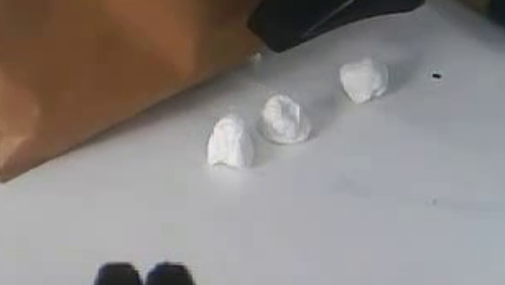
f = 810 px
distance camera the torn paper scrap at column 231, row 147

38 centimetres

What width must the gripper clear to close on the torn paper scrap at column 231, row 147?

2 centimetres

